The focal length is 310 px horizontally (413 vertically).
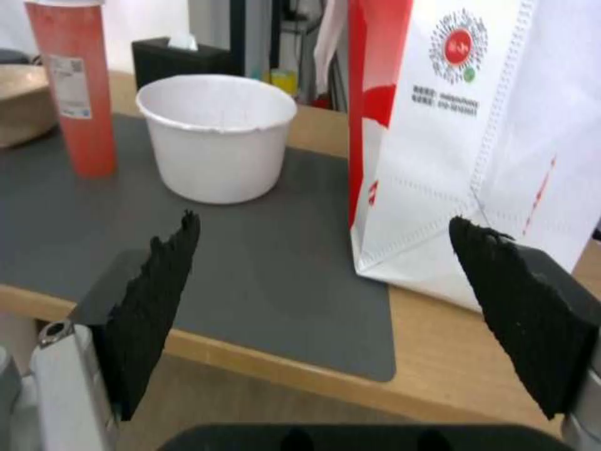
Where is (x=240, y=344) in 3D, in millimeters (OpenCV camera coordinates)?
(-58, 85, 288)

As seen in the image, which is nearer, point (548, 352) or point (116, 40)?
point (548, 352)

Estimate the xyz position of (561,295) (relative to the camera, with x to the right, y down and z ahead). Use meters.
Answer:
(0.066, 0.013, 0.076)

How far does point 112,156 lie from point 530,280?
0.530 meters

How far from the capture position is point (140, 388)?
0.082 meters

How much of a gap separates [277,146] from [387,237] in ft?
0.642

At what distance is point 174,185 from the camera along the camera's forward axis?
1.413 feet

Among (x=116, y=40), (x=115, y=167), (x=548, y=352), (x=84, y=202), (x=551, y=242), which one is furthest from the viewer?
(x=116, y=40)

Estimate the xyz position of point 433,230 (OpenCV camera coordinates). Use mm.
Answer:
(135, 5, 310)

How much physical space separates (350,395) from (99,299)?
10.10 inches

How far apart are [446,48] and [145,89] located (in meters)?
0.419

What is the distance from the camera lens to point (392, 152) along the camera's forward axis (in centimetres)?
29.6

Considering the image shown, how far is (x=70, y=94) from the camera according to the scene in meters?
0.398

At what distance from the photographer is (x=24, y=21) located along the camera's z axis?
915 millimetres

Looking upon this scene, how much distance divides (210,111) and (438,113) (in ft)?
1.390

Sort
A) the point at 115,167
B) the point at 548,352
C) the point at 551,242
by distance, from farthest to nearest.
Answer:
the point at 115,167 → the point at 551,242 → the point at 548,352

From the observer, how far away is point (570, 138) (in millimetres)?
251

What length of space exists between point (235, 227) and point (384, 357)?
8.97 inches

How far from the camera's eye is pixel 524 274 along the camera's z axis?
0.085 metres

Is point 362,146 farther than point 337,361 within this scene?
Yes

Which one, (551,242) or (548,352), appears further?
(551,242)

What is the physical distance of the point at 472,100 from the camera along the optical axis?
264mm

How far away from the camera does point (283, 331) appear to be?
305 mm
